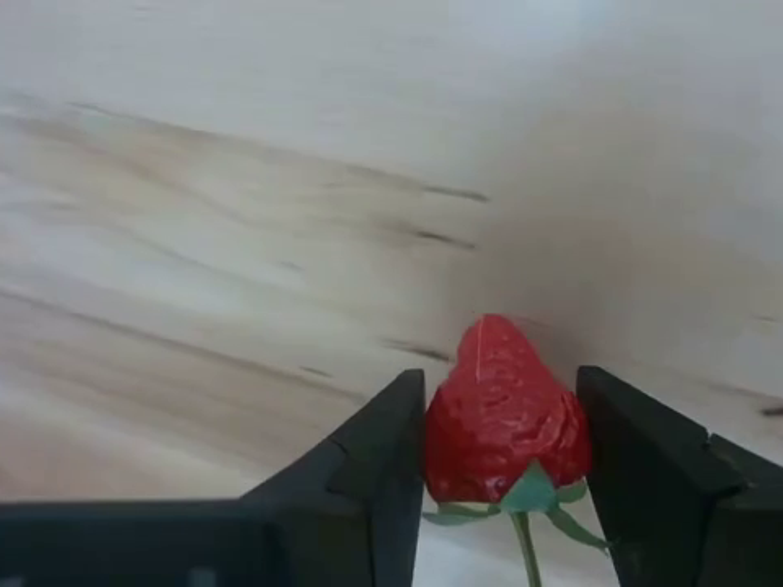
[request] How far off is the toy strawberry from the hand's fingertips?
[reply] ~2.3 cm
